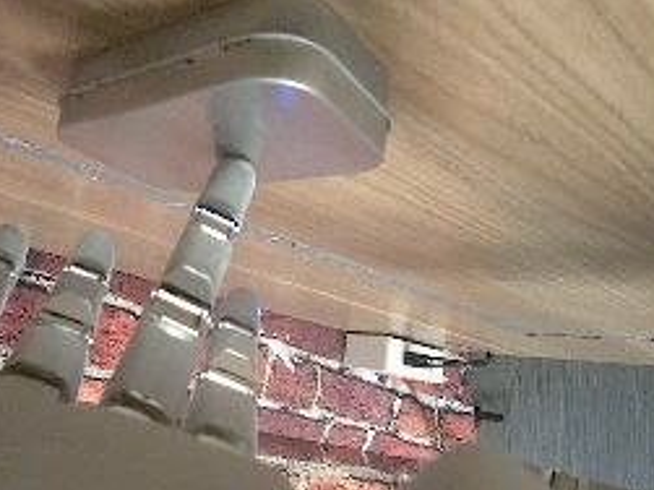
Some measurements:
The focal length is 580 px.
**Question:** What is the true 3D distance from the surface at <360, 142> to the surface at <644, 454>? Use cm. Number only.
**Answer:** 183

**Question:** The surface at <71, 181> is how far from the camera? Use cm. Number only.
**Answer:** 29

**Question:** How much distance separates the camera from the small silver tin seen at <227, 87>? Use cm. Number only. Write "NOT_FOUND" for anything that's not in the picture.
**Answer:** 13

